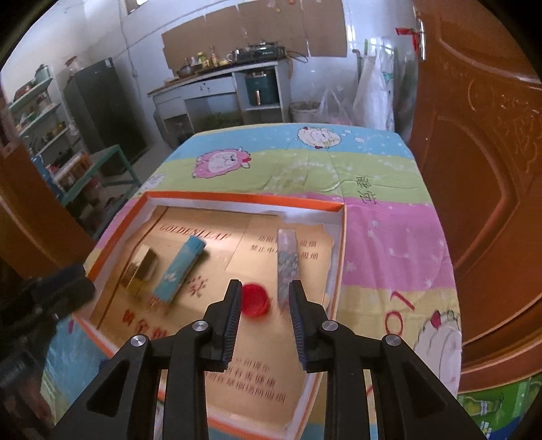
real distance point (127, 106) to point (342, 113) (centimetres): 255
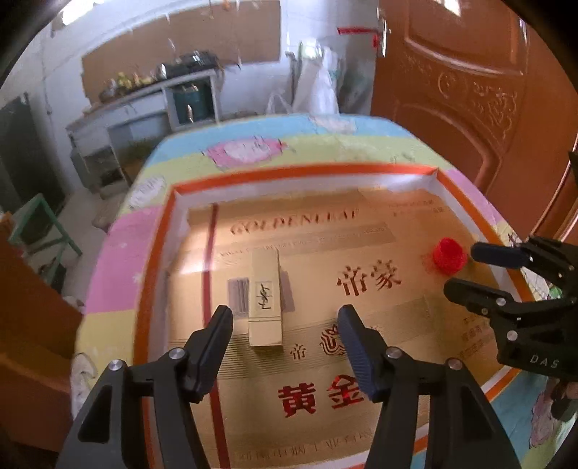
real distance point (220, 426) to point (257, 66) (centimetres): 203
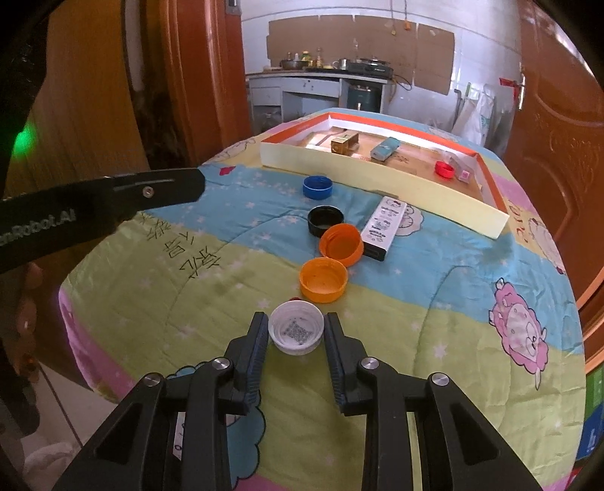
real distance point (141, 326) to point (460, 348) (centimetres): 21
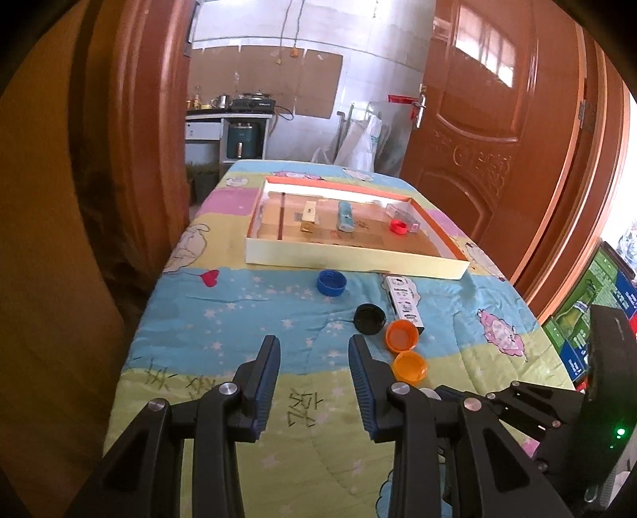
real distance point (258, 201) to point (398, 276) (centimetres): 22
